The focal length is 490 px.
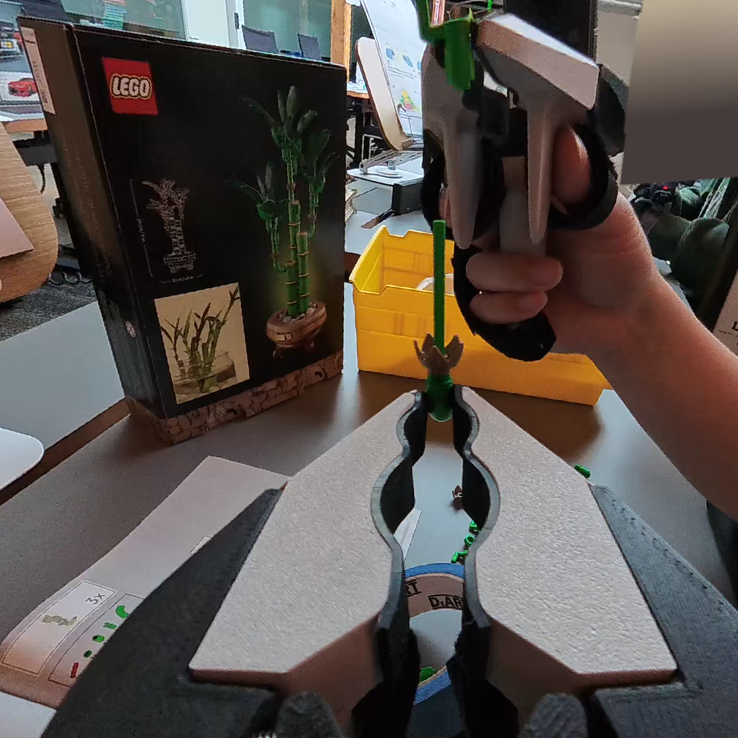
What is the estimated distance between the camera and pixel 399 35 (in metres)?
1.35

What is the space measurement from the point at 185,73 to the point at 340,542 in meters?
0.34

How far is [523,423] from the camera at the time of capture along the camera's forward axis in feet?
1.57

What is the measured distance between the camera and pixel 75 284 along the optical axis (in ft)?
8.05

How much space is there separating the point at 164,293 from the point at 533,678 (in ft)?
1.19

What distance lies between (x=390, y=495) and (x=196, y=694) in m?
0.05

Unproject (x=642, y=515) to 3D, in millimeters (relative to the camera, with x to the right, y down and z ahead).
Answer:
(228, 124, 370)

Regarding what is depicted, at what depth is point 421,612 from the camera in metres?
0.27

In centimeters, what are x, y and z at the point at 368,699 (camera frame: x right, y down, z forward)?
(0.0, 17.0, 23.4)

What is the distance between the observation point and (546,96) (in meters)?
0.17

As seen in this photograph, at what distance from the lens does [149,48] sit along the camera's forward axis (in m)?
0.32

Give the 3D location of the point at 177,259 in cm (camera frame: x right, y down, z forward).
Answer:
(-12.4, -6.8, 37.3)

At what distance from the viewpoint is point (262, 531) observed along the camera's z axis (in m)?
0.09

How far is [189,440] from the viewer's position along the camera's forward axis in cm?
42.6

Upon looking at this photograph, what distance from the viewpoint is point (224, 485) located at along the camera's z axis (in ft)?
1.25
